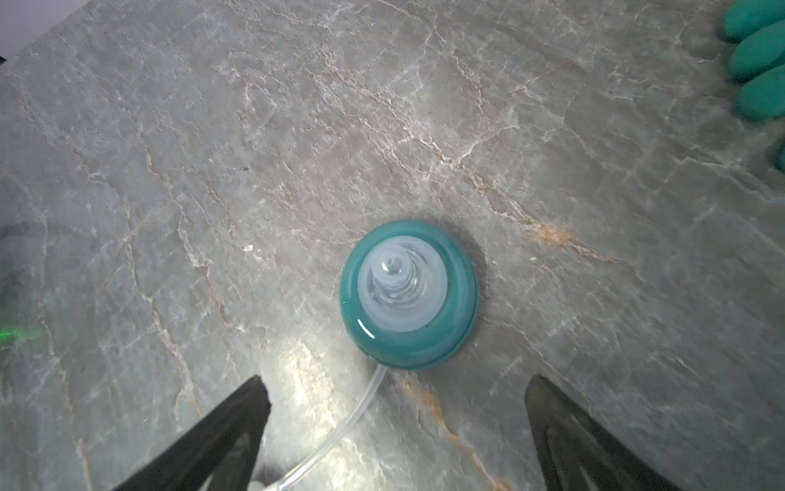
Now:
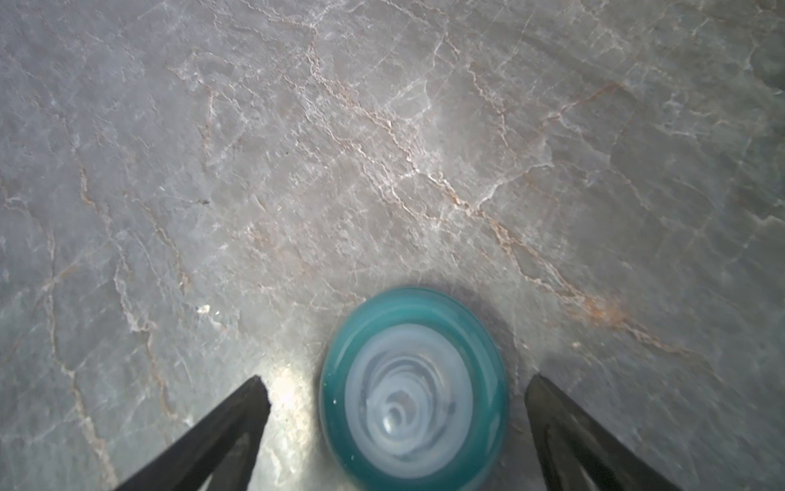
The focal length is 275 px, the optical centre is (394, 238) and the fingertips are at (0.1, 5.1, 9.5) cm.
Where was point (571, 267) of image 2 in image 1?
[530, 203]
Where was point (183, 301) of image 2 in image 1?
[232, 243]
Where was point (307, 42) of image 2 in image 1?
[322, 39]
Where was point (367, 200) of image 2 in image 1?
[372, 161]
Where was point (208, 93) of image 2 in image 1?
[243, 85]
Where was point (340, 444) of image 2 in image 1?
[353, 322]
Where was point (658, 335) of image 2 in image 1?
[595, 249]
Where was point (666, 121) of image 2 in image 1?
[609, 88]
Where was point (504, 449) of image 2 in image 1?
[475, 332]
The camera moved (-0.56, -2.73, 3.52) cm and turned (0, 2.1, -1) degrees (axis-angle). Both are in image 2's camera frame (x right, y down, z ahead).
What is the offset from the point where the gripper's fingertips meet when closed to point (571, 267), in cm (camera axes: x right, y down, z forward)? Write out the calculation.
Match in image 1: (530, 203)
Lens distortion: small
With the camera's turn undone = (530, 203) rotated by (0, -2.1, 1) degrees = (518, 206)
Parallax in y = 206 - 267 = -61 px
Pixels from centre = 206 - 238 = -32 px
Depth = (focal length * move down - pixels from centre * move ahead) / parallax = (275 * (-2.73) - (-32) * 3.52) / (-61) = (-750.75 - (-112.64)) / (-61) = -638.11 / (-61) = 10.5 cm
Right of the camera = (x - centre x) * depth / focal length = (571 - 394) * 10.5 / 275 = 6.8 cm
Down from the camera = (y - centre y) * depth / focal length = (267 - 238) * 10.5 / 275 = 1.1 cm
Offset = (right, down, depth) - fingertips = (6.8, 1.1, 10.5) - (0.1, 5.1, 9.5) = (6.7, -4.0, 1.0) cm
Would the fingertips close on that exact spot? no
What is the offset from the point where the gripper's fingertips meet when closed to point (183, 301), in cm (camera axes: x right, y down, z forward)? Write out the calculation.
Match in image 1: (232, 243)
Lens distortion: small
With the camera's turn undone = (232, 243) rotated by (0, -2.1, 1) degrees = (218, 240)
Parallax in y = 240 - 301 = -61 px
Pixels from centre = 240 - 238 = 2 px
Depth = (focal length * move down - pixels from centre * move ahead) / parallax = (275 * (-2.73) - 2 * 3.52) / (-61) = (-750.75 - 7.04) / (-61) = -757.79 / (-61) = 12.4 cm
Right of the camera ~ -9.6 cm
Down from the camera ~ 2.6 cm
Offset = (right, down, depth) - fingertips = (-9.6, 2.6, 12.4) - (0.1, 5.1, 9.5) = (-9.7, -2.5, 2.9) cm
Would the fingertips close on that exact spot? no
